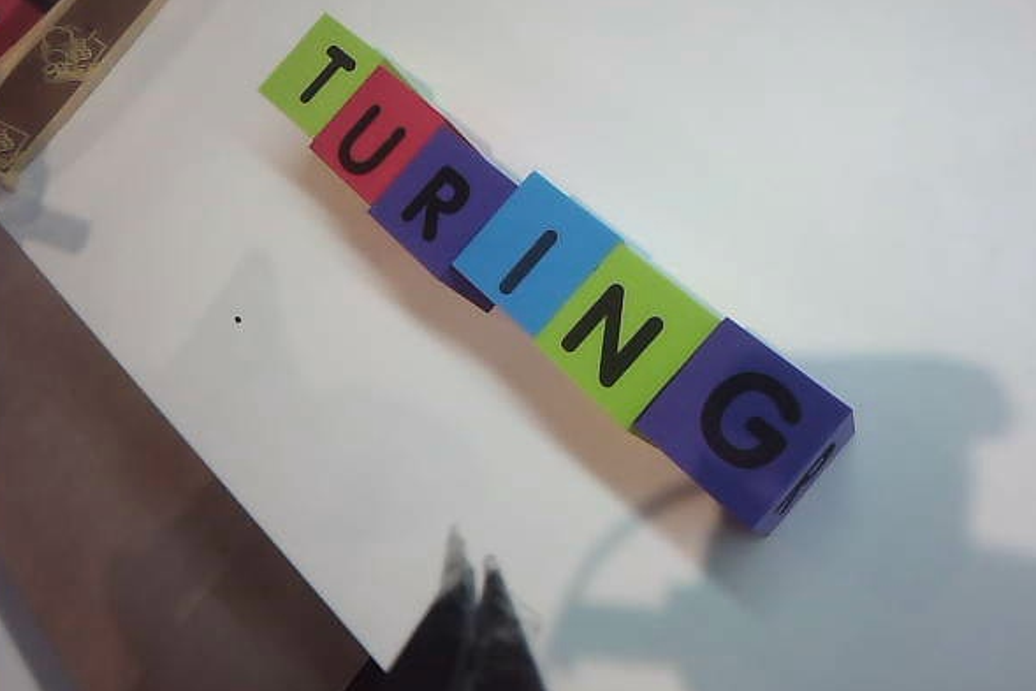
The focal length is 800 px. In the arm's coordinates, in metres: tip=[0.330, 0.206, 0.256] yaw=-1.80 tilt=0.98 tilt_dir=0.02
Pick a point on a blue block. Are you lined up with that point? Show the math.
Blue block: at (542, 245)
Going straight down, the gripper lands at: (736, 599)
Error right in the image ≈ -0.059 m
Error up in the image ≈ 0.124 m
Image right, in the arm's axes = (cos(yaw), sin(yaw)) = (cos(-1.80), sin(-1.80)) = (-0.227, -0.974)
Image up, in the arm's axes = (-sin(yaw), cos(yaw)) = (0.974, -0.227)
Move = error right × image right + error up × image up = -0.059 × (-0.227, -0.974) + 0.124 × (0.974, -0.227) = (0.134, 0.029) m
Target = tip + move = (0.330, 0.206) + (0.134, 0.029) = (0.464, 0.235) m
Length of the move = √(0.134² + 0.029²) = 0.137 m
Lined up (within 0.02 m)? 0.137 ≥ 0.02, so no
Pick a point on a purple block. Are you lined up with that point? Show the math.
Purple block: at (741, 417)
Going straight down, the gripper lands at: (736, 599)
Error right in the image ≈ 0.012 m
Error up in the image ≈ 0.055 m
Image right, in the arm's axes = (cos(yaw), sin(yaw)) = (cos(-1.80), sin(-1.80)) = (-0.227, -0.974)
Image up, in the arm's axes = (-sin(yaw), cos(yaw)) = (0.974, -0.227)
Move = error right × image right + error up × image up = 0.012 × (-0.227, -0.974) + 0.055 × (0.974, -0.227) = (0.051, -0.024) m
Target = tip + move = (0.330, 0.206) + (0.051, -0.024) = (0.381, 0.182) m
Length of the move = √(0.051² + (-0.024)²) = 0.056 m
Lined up (within 0.02 m)? 0.056 ≥ 0.02, so no
